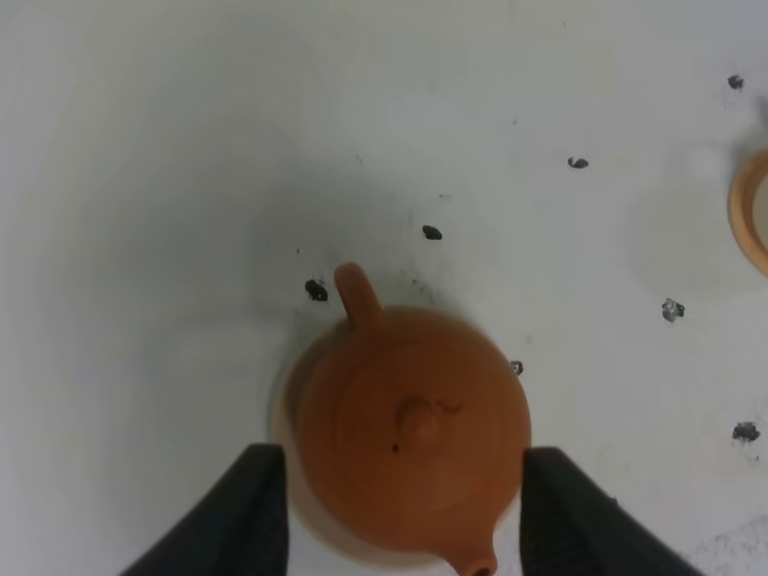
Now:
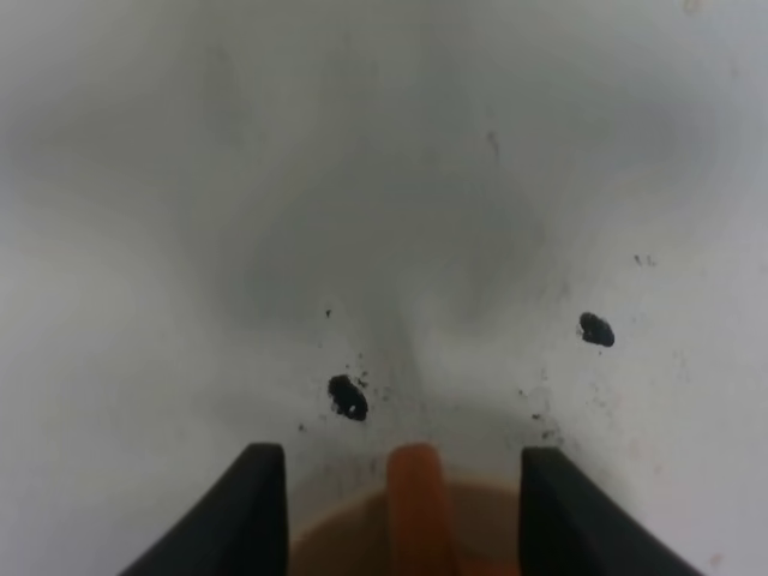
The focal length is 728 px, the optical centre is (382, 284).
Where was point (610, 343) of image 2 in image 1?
[440, 238]
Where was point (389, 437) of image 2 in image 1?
[341, 306]
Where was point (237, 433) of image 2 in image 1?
[262, 320]
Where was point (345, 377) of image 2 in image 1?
[312, 280]
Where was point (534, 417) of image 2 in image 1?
[413, 281]
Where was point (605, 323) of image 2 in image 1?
[435, 229]
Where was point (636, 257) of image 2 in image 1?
[441, 196]
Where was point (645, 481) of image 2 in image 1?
[479, 304]
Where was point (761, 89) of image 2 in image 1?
[474, 111]
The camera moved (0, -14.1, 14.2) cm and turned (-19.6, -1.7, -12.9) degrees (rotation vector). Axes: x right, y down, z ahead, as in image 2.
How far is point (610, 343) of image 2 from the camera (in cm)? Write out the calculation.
Same point in image 1: (440, 238)
Lens distortion: small
Without the rotation = (440, 238) rotated by (19.6, 1.7, 12.9) degrees = (507, -8)
Shift in y = -8 − 343 = -351 px
Pixels from centre = -8 − 284 = -292 px
Depth = (focal length × move down − pixels from centre × move ahead) ÷ shift = (728 × (-14.1) − (-292) × 14.2) ÷ (-351) = (-10264.8 − (-4146.4)) ÷ (-351) = -6118.4 ÷ (-351) = 17.4 cm
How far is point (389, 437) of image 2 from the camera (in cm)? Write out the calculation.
Same point in image 1: (341, 306)
Lens distortion: small
Without the rotation = (341, 306) rotated by (19.6, 1.7, 12.9) degrees = (386, 44)
Shift in y = 44 − 437 = -393 px
Pixels from centre = 44 − 284 = -240 px
Depth = (focal length × move down − pixels from centre × move ahead) ÷ shift = (728 × (-14.1) − (-240) × 14.2) ÷ (-393) = (-10264.8 − (-3408)) ÷ (-393) = -6856.8 ÷ (-393) = 17.4 cm
